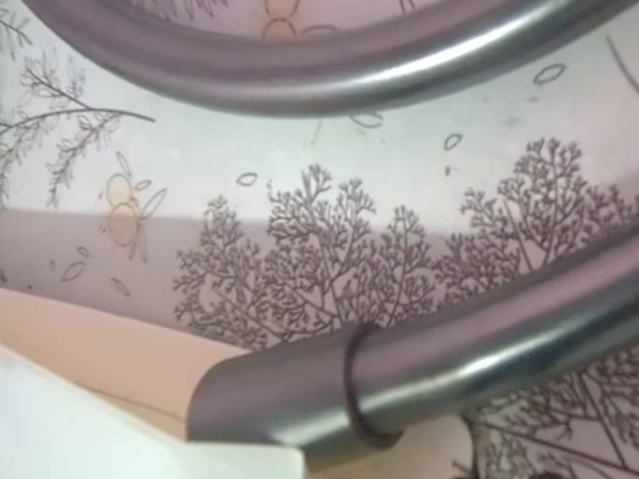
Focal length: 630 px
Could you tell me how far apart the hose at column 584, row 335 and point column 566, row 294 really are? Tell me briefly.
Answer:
Somewhere around 0.006 meters.
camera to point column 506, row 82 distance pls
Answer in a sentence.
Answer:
That's 0.104 meters.
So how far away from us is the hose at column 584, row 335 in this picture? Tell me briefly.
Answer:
Close to 0.082 meters.
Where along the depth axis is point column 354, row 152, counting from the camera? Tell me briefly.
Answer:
Looks like 0.125 meters.
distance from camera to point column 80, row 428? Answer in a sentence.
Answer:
The depth is 0.138 meters.
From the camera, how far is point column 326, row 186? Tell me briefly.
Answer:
Roughly 0.129 meters.
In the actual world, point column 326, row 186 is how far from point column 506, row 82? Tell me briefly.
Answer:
~0.042 meters
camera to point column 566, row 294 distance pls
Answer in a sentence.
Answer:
It's about 0.083 meters away.
